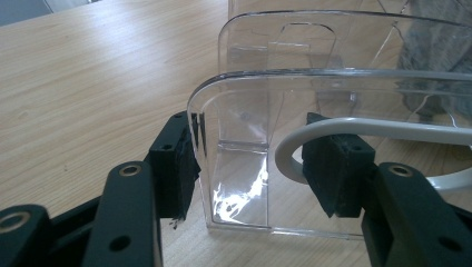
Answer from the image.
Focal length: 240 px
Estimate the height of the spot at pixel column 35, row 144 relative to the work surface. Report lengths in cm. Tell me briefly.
Its height is 0.0 cm.
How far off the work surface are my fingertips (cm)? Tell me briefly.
The tips are 10.6 cm up.
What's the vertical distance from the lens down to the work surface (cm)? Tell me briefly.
The camera is at 18.9 cm.
